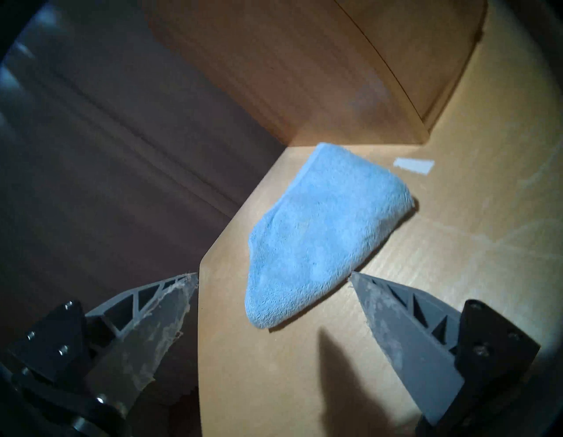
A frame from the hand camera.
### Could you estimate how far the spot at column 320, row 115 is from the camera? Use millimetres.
281

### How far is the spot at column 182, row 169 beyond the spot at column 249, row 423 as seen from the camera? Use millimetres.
791

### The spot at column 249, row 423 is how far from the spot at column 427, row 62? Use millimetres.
374

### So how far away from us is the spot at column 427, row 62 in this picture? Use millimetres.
170

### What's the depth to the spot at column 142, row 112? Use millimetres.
849

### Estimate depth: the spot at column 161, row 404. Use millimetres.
1463

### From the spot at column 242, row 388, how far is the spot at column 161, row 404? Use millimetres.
2119

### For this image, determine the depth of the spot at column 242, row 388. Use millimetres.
196

